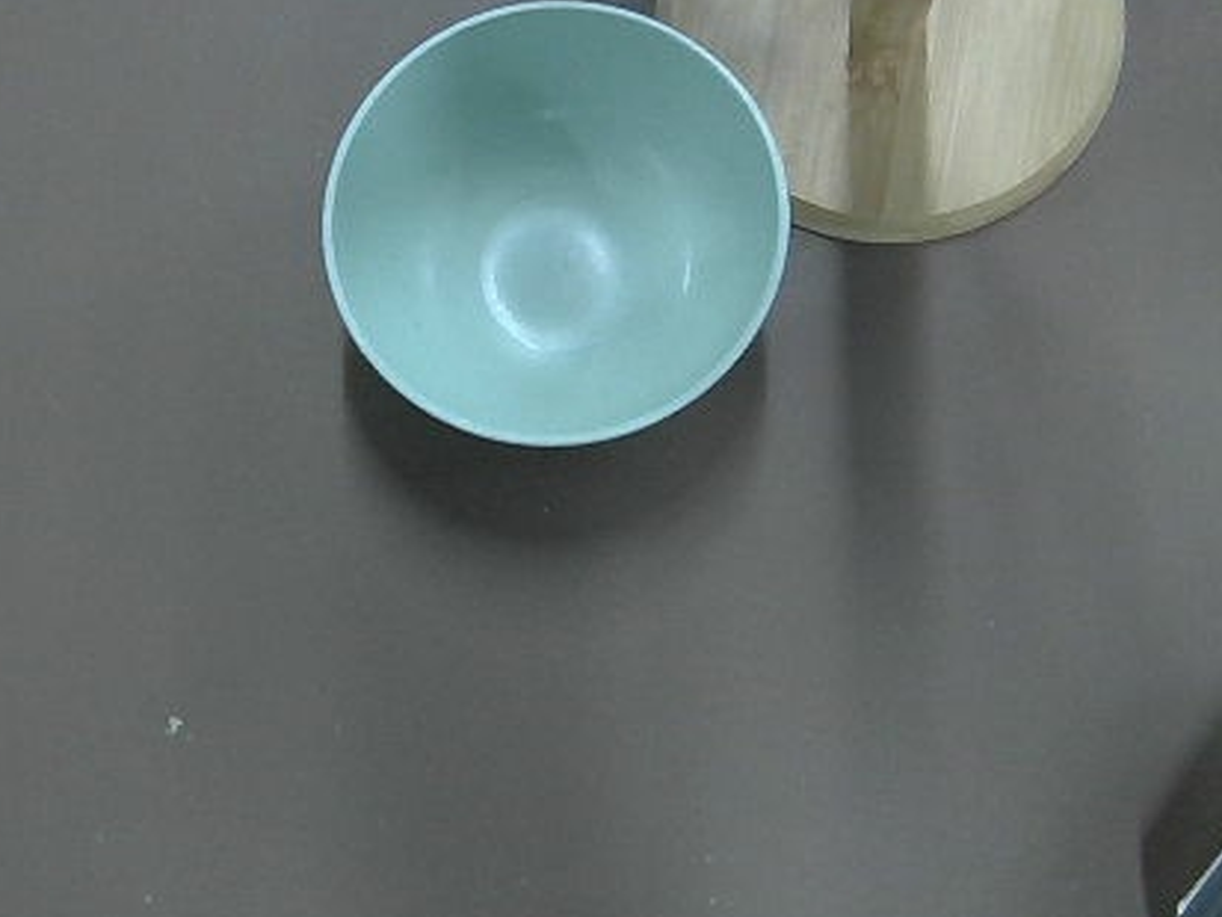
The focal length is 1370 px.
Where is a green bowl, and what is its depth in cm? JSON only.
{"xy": [548, 217], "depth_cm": 44.4}
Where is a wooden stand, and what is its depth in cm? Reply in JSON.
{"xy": [966, 10], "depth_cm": 44.6}
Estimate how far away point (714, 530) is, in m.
0.431
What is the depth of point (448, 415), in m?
0.388
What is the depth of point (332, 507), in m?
0.443
